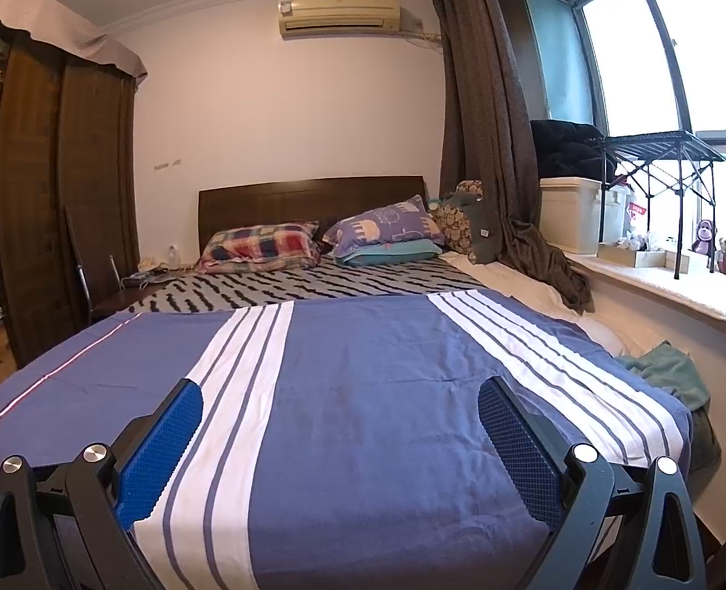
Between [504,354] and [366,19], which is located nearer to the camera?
[504,354]

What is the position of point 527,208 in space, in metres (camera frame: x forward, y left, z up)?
(1.456, -0.784, 0.403)

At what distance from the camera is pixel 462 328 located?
0.864m

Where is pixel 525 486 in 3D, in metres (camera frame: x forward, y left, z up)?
(0.077, -0.046, -0.053)

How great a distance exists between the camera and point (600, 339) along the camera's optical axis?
74.3 centimetres

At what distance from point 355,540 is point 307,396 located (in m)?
0.295

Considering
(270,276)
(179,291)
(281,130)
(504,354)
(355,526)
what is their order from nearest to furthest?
1. (355,526)
2. (504,354)
3. (179,291)
4. (270,276)
5. (281,130)

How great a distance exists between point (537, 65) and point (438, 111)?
2.598 feet

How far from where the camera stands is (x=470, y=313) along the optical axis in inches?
38.35

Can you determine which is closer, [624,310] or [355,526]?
[355,526]

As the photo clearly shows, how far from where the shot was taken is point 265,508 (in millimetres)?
319

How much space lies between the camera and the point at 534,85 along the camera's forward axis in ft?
4.838

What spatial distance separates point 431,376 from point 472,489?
29.8 centimetres

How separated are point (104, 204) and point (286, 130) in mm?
1302

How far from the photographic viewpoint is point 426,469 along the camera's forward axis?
0.377 meters

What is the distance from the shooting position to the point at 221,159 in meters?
2.010

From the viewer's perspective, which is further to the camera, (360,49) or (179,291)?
(360,49)

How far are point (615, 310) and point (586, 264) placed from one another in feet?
0.698

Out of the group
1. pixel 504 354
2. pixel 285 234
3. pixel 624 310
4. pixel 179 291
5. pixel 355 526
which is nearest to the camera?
pixel 355 526

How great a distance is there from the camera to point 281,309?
107.9 cm

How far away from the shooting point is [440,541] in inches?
11.59

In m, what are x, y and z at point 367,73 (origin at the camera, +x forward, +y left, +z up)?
(1.955, -0.058, 1.485)

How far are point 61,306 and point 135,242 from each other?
89.0 cm
